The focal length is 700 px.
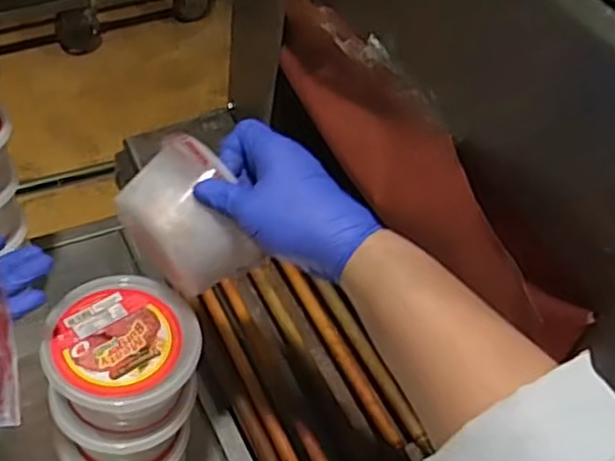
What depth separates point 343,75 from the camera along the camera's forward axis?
668mm

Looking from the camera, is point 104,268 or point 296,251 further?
point 104,268

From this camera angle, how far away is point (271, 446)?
2.248 ft

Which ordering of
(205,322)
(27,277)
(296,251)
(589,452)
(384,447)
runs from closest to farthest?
(589,452) → (296,251) → (27,277) → (384,447) → (205,322)

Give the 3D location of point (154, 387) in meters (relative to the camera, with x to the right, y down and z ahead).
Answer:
(-0.111, 0.114, 0.492)

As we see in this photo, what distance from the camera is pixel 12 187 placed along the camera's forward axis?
2.241 ft

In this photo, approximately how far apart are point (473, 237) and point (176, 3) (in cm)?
250.8

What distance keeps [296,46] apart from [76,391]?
43.4 cm

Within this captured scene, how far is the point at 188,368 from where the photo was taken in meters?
0.51

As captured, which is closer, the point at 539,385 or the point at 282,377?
the point at 539,385

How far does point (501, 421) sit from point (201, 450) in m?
0.43

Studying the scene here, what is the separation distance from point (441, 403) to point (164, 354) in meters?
0.21

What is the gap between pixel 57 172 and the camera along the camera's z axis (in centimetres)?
209.5

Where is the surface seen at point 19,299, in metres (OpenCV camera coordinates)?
(-0.198, 0.047, 0.460)

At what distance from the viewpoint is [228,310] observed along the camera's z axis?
75.0 cm

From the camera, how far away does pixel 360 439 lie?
2.236 feet

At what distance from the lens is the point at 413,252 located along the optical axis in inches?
16.30

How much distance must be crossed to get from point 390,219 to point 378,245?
194 millimetres

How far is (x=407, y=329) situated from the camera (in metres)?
0.40

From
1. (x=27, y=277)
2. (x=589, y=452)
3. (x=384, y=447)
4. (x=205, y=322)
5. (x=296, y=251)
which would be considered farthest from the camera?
(x=205, y=322)

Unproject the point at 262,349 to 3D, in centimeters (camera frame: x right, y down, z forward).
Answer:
(-4.8, 12.6, 72.8)

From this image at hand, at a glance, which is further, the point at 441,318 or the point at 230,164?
the point at 230,164

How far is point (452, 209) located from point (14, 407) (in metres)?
0.33
